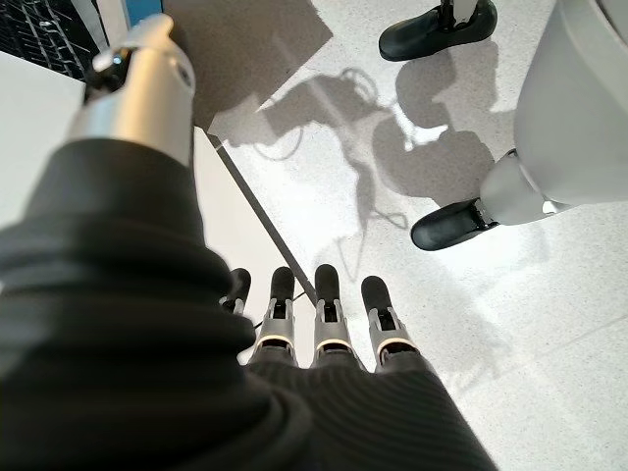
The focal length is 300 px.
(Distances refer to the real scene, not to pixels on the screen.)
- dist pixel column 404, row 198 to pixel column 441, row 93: 20 cm
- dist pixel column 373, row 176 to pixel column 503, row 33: 33 cm
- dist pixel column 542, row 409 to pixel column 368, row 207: 44 cm
